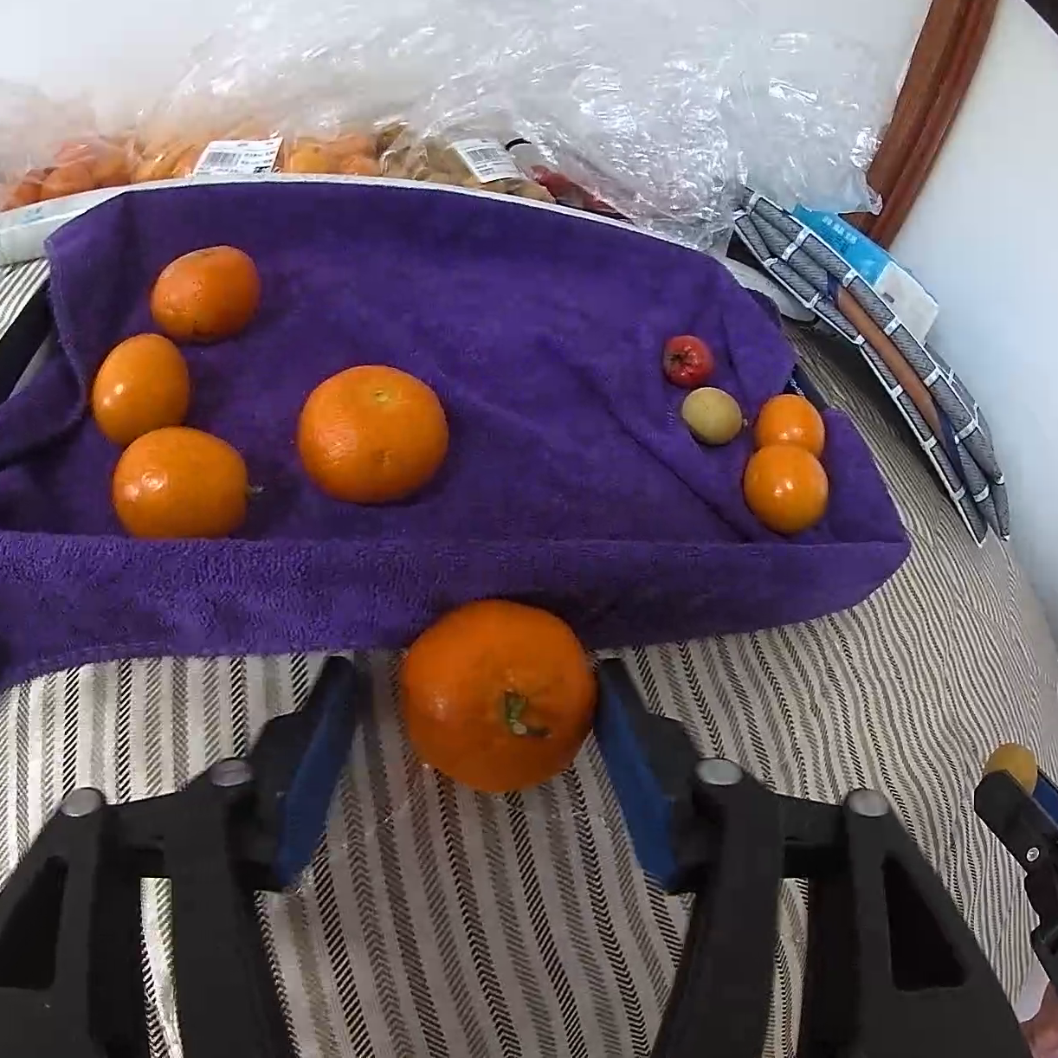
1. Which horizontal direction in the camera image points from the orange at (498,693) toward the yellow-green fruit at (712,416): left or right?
right
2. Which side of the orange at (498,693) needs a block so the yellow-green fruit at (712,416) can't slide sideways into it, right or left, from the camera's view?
right
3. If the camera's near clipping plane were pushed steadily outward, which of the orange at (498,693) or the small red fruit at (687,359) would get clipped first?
the orange
